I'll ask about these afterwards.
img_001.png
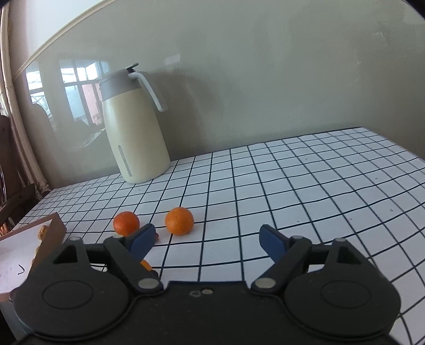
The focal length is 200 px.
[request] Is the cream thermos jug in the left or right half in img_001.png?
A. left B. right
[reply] A
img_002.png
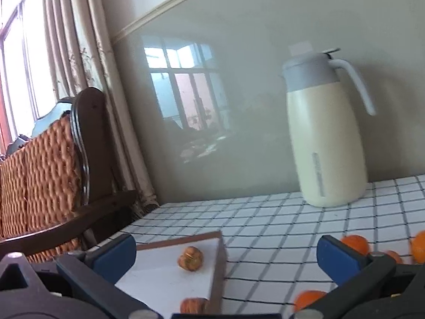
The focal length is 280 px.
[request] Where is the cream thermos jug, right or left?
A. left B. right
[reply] B
